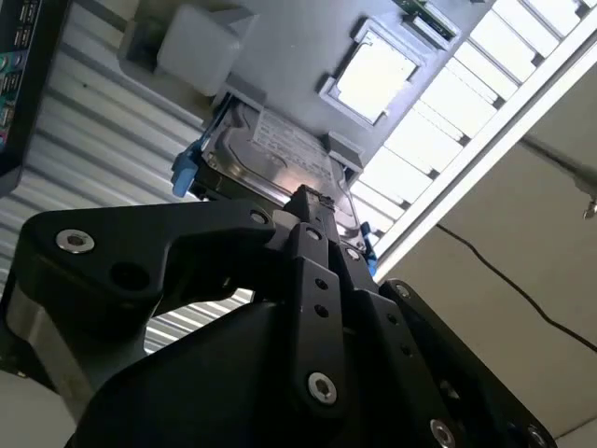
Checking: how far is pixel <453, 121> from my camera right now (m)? About 0.318 m.
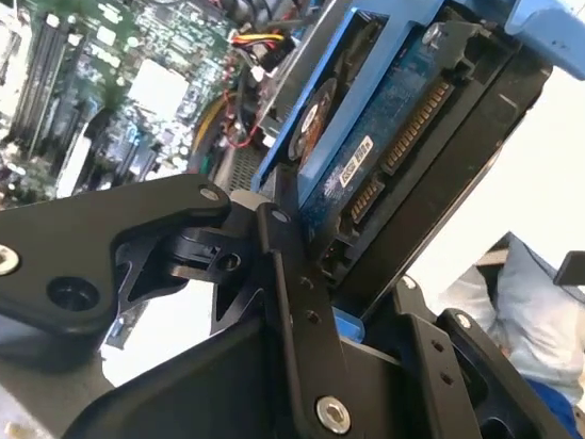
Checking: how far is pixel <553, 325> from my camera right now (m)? About 0.907 m.
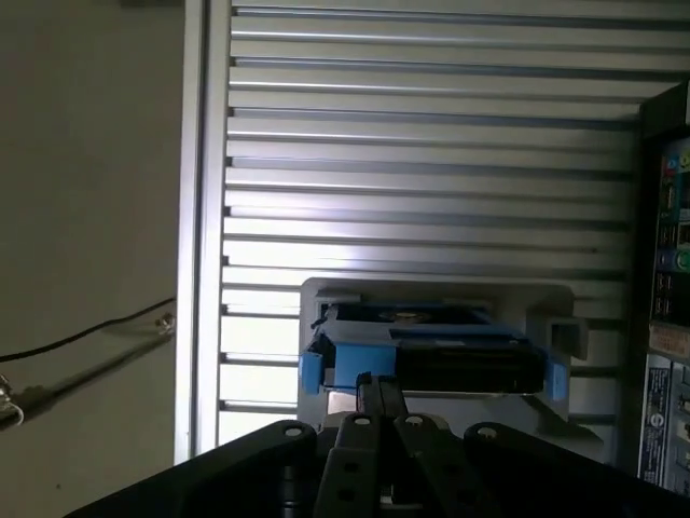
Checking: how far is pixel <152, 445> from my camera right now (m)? About 1.144 m.
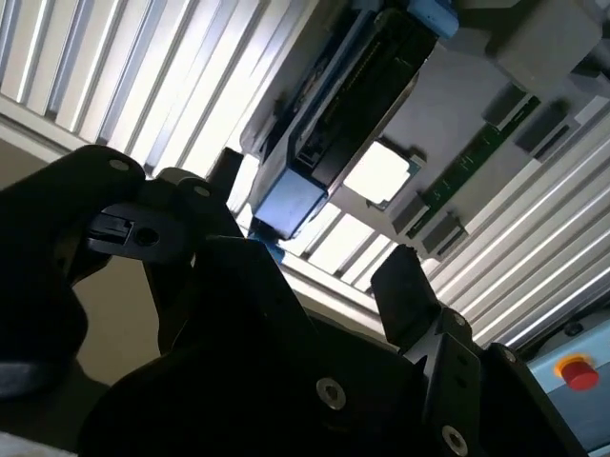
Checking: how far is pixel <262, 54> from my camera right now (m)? About 0.267 m.
